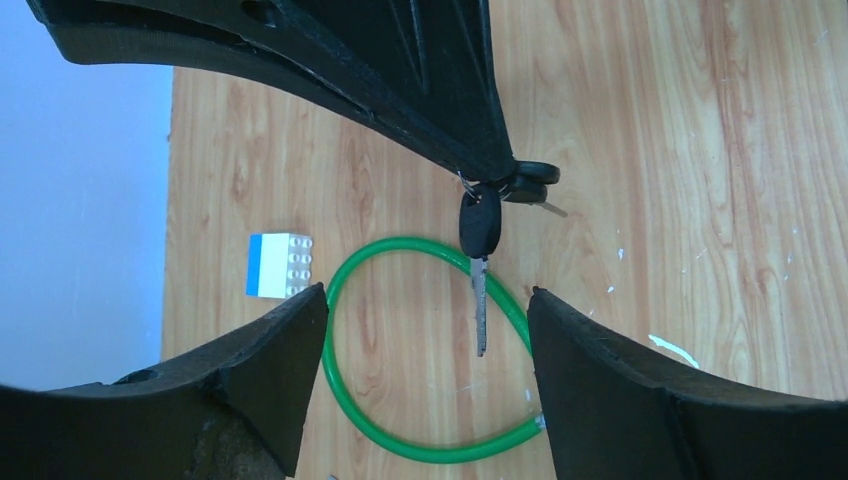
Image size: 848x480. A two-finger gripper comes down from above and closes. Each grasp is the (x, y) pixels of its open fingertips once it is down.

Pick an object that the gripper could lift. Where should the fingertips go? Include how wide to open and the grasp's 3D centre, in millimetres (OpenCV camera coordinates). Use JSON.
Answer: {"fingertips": [[285, 303], [304, 230]], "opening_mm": 79, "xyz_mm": [-142, 24, 449]}

